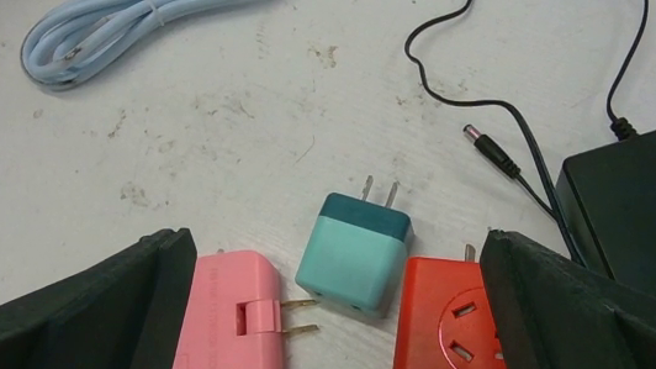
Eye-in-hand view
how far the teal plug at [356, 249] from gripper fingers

8.4cm.

